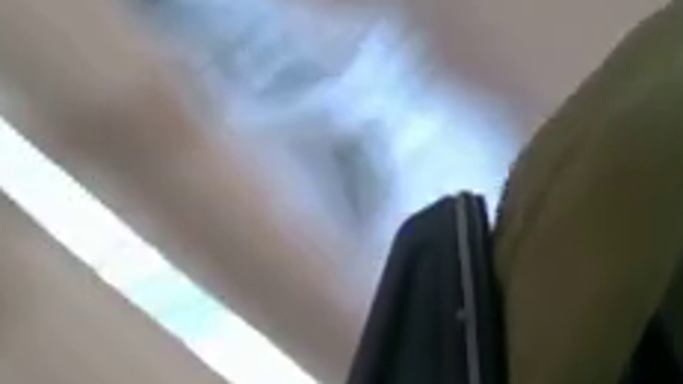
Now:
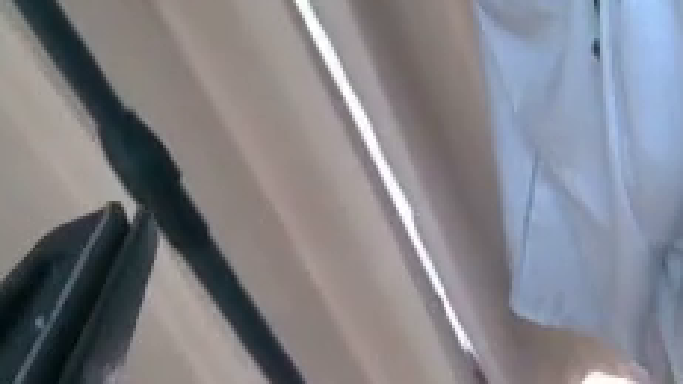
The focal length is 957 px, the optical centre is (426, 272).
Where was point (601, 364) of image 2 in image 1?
out of view
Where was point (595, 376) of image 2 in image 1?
out of view
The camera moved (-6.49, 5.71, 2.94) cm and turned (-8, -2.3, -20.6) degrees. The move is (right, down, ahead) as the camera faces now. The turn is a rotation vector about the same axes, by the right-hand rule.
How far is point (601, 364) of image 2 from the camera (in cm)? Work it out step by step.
Same point in image 1: out of view, so can't triangulate
Depth by eye ≈ 116.8 cm
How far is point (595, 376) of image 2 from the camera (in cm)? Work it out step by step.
Same point in image 1: out of view, so can't triangulate
Depth by eye ≈ 117.7 cm
